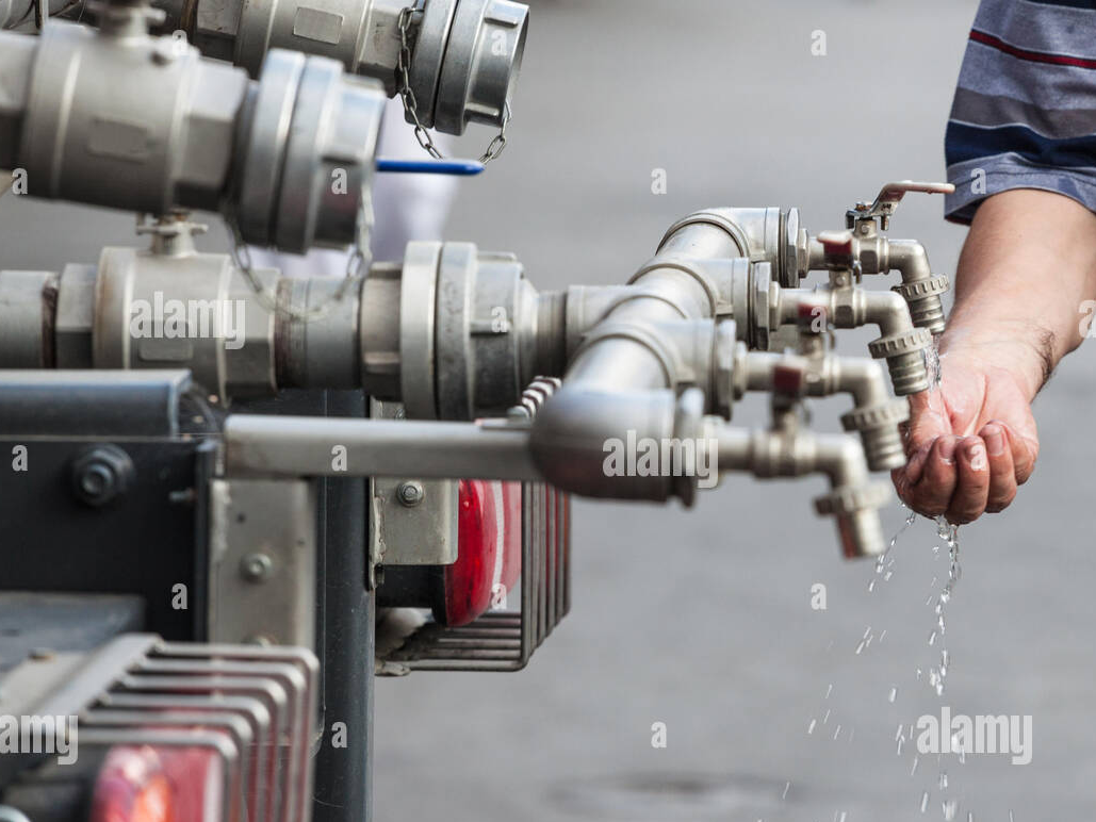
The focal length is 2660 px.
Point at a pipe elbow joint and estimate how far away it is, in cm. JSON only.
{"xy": [606, 442], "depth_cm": 165.1}
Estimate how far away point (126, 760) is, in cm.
154.7
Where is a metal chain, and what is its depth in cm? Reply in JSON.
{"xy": [343, 285], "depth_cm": 192.0}
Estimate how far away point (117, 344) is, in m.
1.923
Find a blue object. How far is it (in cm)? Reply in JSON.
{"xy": [430, 166], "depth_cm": 201.3}
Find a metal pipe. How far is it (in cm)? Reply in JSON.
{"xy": [375, 447], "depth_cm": 175.9}
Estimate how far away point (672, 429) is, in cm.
165.2
